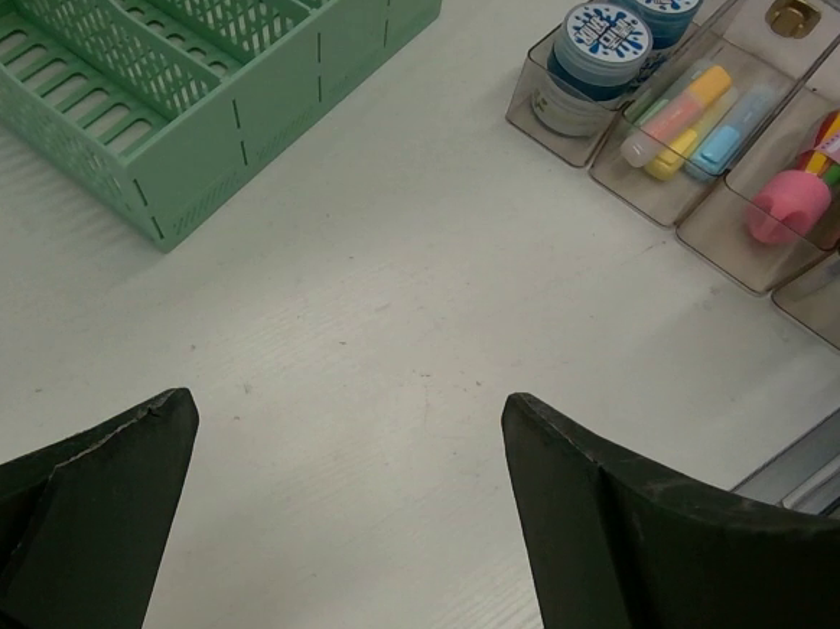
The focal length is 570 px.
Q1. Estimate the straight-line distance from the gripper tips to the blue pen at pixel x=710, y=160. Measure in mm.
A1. 409 millimetres.

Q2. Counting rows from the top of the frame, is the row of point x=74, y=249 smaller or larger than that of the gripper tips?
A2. Smaller.

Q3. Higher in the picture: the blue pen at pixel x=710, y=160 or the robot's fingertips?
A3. The blue pen at pixel x=710, y=160.

